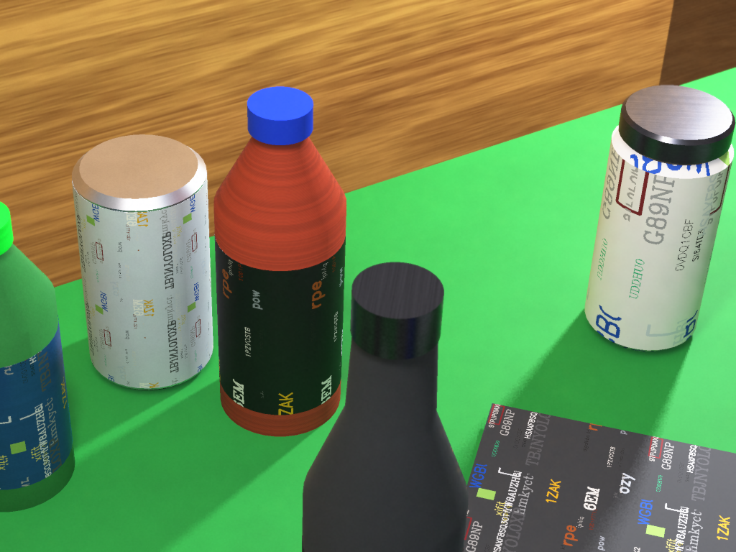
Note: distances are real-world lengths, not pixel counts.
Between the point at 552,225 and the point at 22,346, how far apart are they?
0.38m

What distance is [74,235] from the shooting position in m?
0.98

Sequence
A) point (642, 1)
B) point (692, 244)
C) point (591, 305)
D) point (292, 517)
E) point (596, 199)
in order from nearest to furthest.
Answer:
point (292, 517)
point (692, 244)
point (591, 305)
point (596, 199)
point (642, 1)

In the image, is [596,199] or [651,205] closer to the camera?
[651,205]

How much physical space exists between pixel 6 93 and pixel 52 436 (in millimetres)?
280

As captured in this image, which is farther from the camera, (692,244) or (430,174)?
(430,174)

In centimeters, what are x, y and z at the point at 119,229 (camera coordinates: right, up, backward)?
(-11.9, 2.2, -71.1)

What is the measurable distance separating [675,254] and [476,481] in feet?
0.53

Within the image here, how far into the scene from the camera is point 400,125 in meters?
1.09

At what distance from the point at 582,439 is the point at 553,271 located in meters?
0.15

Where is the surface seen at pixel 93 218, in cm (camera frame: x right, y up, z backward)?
(-13.3, 2.8, -71.5)

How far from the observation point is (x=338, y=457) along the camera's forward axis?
51.0 centimetres

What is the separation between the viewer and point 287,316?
2.319 feet

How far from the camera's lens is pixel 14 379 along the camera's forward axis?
2.166 ft

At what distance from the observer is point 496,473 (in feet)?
2.38

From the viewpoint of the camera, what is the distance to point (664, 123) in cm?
74.5

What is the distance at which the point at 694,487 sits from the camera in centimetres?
72.3

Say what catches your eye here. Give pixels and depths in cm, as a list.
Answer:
- jar (659, 216): 75.7 cm
- bottle (279, 273): 69.1 cm
